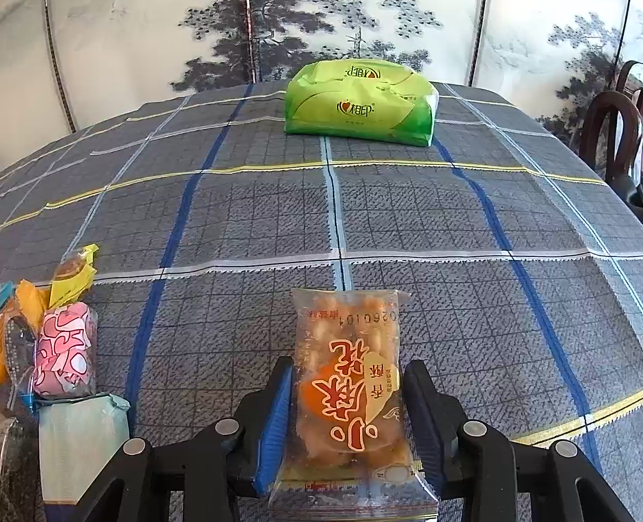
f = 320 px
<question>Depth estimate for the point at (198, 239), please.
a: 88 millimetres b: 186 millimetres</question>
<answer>b</answer>
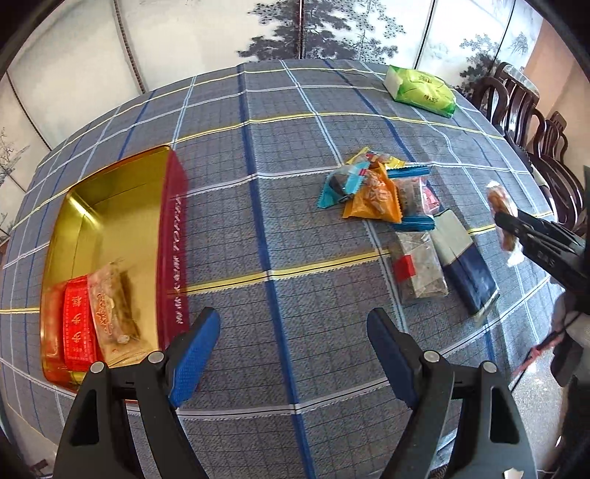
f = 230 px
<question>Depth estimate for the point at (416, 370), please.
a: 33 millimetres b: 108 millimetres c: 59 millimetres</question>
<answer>c</answer>
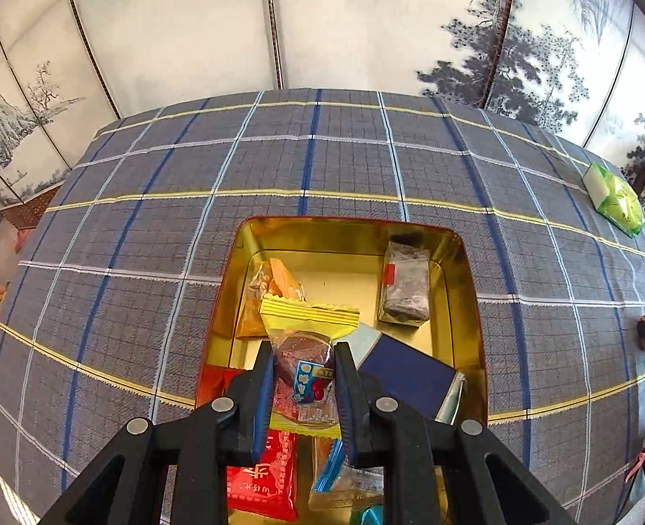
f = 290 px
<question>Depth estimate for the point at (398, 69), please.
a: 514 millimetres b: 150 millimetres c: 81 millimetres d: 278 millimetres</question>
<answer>a</answer>
